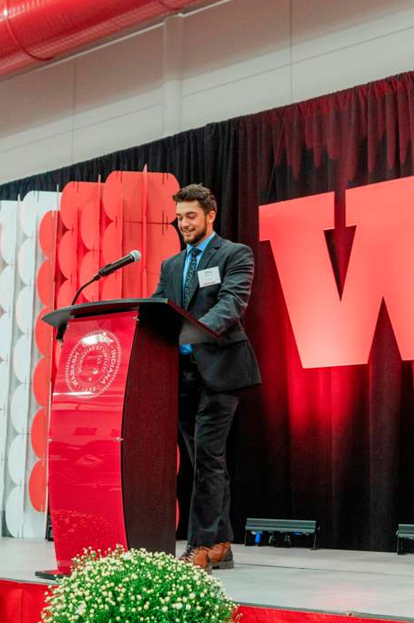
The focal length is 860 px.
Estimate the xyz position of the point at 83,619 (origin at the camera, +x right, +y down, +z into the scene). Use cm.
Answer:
(-27, 66, 185)

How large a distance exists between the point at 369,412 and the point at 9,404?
80.2 inches

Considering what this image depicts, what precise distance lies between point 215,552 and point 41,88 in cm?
459

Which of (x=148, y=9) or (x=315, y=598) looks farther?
(x=148, y=9)

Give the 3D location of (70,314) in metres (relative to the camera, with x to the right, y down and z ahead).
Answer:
(-0.41, 0.01, 2.60)

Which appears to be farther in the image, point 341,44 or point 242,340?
point 341,44

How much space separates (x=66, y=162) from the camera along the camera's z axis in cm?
632

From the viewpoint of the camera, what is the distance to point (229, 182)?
5.08 meters

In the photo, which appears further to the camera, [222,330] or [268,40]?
[268,40]

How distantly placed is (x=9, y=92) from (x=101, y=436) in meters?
5.06

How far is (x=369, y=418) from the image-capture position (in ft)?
14.3

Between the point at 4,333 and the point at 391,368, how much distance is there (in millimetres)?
2230

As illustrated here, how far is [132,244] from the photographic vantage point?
471 cm

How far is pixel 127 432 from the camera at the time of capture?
7.78 ft

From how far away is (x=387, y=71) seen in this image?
4766mm

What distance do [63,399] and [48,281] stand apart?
2405 mm

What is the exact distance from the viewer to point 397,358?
4.28 metres

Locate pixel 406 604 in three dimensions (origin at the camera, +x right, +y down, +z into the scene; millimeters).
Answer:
(468, 687, 2036)

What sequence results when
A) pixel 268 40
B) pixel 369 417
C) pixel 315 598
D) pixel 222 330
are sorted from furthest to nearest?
pixel 268 40 → pixel 369 417 → pixel 222 330 → pixel 315 598

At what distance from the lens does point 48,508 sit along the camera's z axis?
180 inches

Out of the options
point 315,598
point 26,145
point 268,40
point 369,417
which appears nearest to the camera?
point 315,598

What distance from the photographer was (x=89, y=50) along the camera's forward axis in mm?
6305

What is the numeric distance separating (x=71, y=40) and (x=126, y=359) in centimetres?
345
